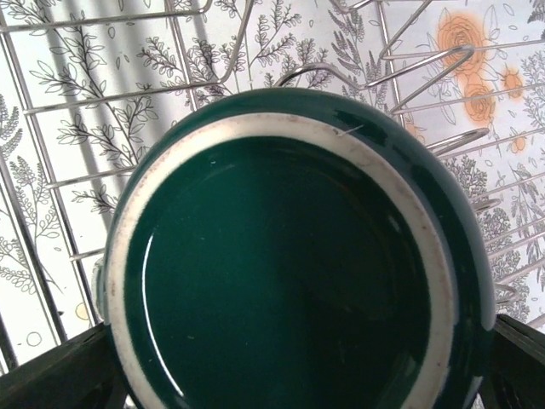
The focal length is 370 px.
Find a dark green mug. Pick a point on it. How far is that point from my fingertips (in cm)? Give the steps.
Where the fingertips would meet: pixel (307, 338), depth ≈ 9.5 cm
Dark green mug: pixel (294, 290), depth ≈ 8.0 cm
Ahead = object depth - fingertip depth = 8.0 - 9.5 = -1.5 cm
Right of the fingertips ≈ -0.3 cm
Down from the fingertips ≈ -1.6 cm
Total distance = √(ahead² + right² + down²) = √((-1.5)² + (-0.3)² + (-1.6)²) = 2.2 cm
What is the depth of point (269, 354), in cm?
8.1
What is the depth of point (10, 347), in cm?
15.9
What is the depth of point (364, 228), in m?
0.077
